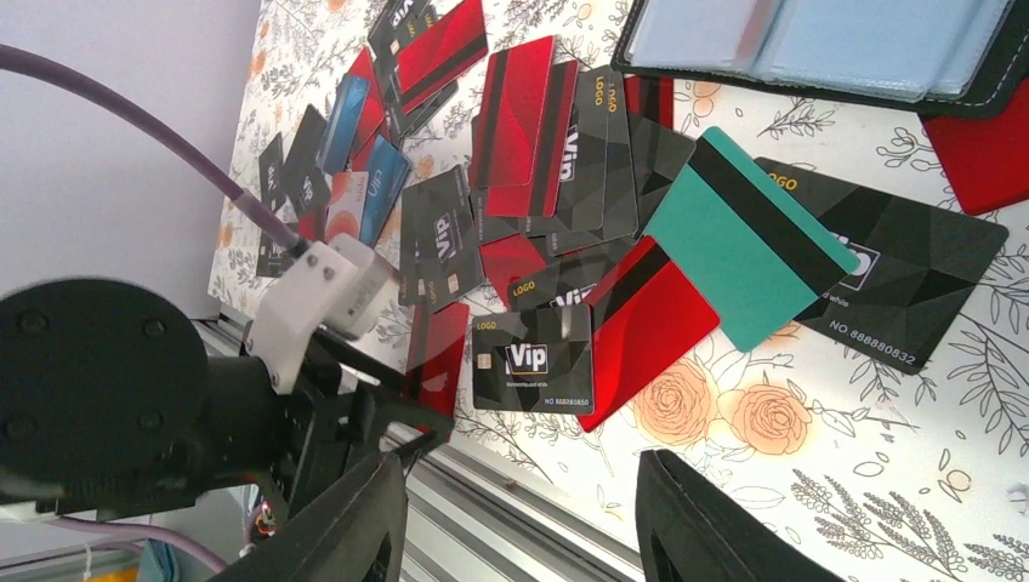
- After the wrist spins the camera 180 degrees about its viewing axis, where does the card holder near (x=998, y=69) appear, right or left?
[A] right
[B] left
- [B] left
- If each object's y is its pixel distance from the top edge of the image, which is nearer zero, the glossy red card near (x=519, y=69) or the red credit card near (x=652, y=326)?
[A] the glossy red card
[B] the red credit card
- [A] the glossy red card
